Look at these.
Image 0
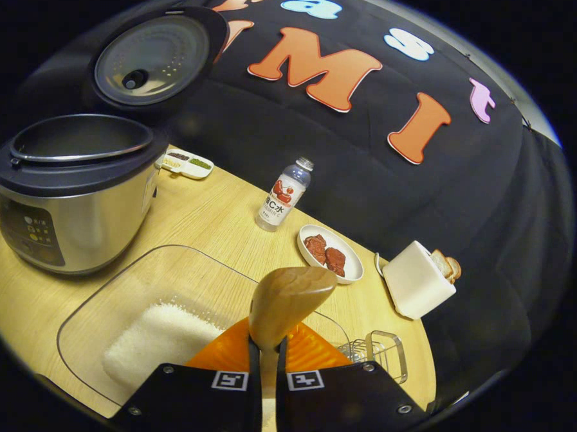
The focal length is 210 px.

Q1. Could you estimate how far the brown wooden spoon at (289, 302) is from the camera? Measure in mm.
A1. 83 millimeters.

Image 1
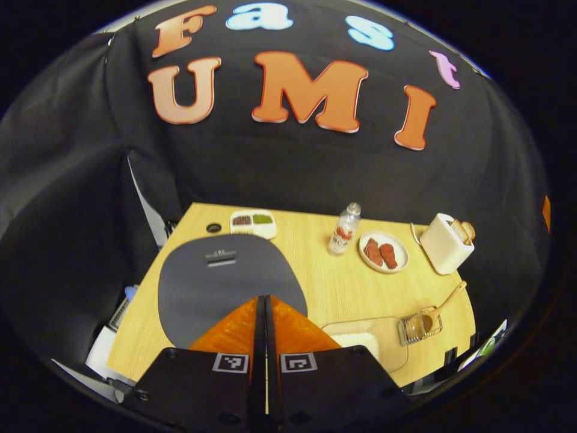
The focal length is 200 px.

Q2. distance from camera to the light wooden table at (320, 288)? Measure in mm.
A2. 509 millimeters.

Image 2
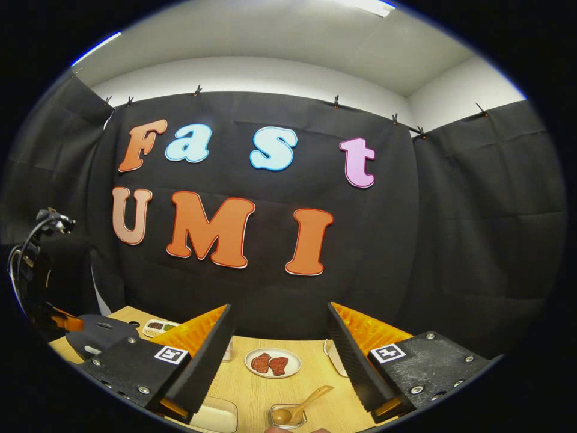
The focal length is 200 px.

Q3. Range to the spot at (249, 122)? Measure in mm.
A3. 774 millimeters.

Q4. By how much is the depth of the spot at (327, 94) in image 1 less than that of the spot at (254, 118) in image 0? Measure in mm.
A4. 89 millimeters.

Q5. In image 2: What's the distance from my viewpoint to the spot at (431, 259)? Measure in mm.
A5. 741 millimeters.

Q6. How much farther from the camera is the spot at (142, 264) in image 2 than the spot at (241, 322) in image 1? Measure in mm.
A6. 570 millimeters.

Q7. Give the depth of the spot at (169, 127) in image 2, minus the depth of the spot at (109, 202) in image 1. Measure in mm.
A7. 109 millimeters.

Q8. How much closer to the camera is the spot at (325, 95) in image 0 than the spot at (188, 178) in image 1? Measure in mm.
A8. 229 millimeters.

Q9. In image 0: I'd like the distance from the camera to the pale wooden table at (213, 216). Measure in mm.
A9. 404 millimeters.

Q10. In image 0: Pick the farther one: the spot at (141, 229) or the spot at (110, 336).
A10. The spot at (141, 229).

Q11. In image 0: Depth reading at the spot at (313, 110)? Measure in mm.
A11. 551 millimeters.

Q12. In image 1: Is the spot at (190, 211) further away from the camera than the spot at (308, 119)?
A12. Yes.

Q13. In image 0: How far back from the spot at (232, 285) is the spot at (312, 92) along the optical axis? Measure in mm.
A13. 248 millimeters.

